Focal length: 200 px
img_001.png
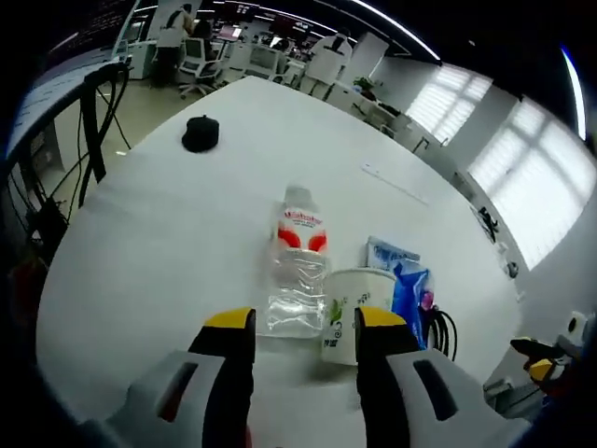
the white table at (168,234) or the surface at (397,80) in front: The white table at (168,234).
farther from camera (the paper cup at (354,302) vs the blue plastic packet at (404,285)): The blue plastic packet.
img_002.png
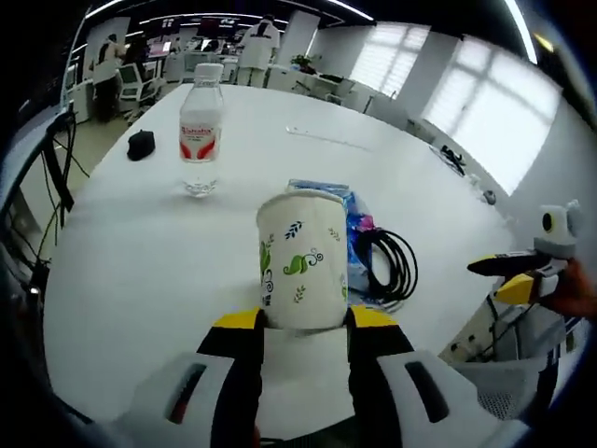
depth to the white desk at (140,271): 156 mm.
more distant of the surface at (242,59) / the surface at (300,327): The surface at (242,59).
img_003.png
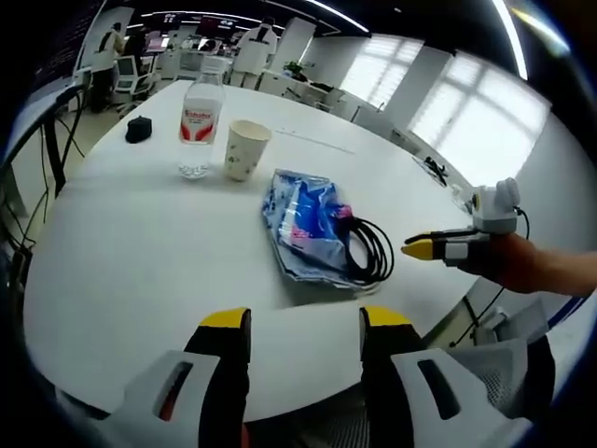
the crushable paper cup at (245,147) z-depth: 253 mm.
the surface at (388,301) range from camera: 252 mm.
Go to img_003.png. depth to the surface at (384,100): 2983 mm.
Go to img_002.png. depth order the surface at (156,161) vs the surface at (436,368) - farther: The surface at (156,161).
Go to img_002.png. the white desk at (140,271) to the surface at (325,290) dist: 202 mm.
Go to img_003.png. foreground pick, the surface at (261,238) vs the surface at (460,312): The surface at (261,238).
